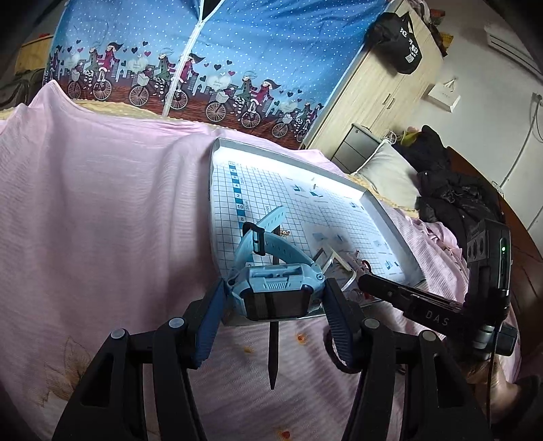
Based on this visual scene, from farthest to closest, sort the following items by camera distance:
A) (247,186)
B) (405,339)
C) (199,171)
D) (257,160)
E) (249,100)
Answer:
(249,100), (257,160), (247,186), (199,171), (405,339)

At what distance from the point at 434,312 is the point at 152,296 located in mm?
196

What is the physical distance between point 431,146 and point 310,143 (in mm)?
764

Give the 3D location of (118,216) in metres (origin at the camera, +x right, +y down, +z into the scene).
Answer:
(-0.133, -0.011, 0.143)

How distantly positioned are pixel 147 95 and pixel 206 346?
0.965 m

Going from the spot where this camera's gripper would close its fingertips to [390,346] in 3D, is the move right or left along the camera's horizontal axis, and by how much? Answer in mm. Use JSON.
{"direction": "right", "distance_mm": 42}

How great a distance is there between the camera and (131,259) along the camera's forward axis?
0.126m

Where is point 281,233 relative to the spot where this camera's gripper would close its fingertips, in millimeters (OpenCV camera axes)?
(10, -29, 113)

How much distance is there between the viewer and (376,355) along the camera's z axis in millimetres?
55

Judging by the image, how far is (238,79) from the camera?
2.341ft

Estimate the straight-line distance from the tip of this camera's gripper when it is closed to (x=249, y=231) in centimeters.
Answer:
4.6

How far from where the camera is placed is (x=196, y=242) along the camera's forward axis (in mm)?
169

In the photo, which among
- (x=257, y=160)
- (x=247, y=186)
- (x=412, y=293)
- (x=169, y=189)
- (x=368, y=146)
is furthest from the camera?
(x=368, y=146)

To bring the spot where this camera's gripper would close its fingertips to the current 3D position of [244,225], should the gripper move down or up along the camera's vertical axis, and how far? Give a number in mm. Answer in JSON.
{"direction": "up", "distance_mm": 37}

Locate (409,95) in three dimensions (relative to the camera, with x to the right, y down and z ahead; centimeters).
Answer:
(100.9, -97.7, 104.6)

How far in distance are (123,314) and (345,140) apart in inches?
55.01

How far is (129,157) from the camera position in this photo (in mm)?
194

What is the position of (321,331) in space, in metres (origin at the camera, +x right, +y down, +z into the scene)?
(0.046, 0.098, 0.177)

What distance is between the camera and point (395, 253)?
0.358 metres

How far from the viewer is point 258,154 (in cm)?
31.6

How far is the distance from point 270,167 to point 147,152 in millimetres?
195

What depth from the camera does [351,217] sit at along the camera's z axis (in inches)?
14.29

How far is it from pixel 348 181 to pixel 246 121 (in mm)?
689

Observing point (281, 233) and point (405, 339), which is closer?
point (405, 339)

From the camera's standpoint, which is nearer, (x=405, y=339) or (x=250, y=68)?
(x=405, y=339)

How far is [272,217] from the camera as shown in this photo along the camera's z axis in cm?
18.0

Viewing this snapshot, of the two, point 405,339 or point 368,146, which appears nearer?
point 405,339
